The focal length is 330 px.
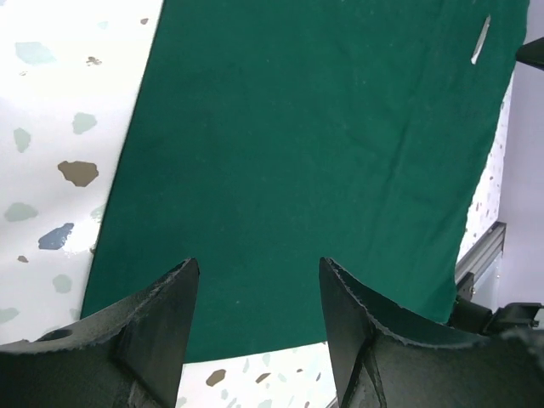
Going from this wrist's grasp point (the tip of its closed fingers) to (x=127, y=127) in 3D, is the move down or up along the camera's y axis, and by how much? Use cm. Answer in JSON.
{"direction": "up", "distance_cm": 7.2}

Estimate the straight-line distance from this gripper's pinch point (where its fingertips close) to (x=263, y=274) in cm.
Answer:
15.0

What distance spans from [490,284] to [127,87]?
36.24 inches

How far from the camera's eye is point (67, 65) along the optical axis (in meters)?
0.171

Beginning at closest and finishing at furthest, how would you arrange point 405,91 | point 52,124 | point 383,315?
1. point 383,315
2. point 52,124
3. point 405,91

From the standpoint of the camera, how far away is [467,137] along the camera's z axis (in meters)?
0.528

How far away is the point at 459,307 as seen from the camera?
602 millimetres

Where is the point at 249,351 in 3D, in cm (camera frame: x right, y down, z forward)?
(-2.6, 13.3, 30.2)

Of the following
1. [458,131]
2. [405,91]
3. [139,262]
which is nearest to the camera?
[139,262]

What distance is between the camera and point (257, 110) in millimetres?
254

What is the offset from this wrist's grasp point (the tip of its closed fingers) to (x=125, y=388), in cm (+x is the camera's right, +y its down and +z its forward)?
(-2.6, 1.6, -7.5)

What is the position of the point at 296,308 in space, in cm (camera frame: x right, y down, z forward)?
(1.9, 10.3, 33.4)

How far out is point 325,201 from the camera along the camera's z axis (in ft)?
1.079

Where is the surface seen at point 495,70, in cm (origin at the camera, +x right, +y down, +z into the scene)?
(36.4, -22.7, 54.6)

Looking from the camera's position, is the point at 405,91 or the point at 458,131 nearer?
the point at 405,91

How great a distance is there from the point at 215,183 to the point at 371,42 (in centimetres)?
21.6

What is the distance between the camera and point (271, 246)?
294 millimetres

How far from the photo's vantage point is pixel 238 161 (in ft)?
0.825

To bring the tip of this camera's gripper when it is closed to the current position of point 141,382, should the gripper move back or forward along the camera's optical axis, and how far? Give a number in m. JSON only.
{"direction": "back", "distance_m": 0.067}

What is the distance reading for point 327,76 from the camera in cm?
29.5

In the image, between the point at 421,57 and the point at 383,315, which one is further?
the point at 421,57

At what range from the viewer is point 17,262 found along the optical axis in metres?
0.174

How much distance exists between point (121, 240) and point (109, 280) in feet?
0.087

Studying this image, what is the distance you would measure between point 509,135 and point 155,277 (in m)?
0.754

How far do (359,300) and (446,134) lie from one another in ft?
1.517

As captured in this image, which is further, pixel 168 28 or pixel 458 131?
pixel 458 131

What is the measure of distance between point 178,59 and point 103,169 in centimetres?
8.2
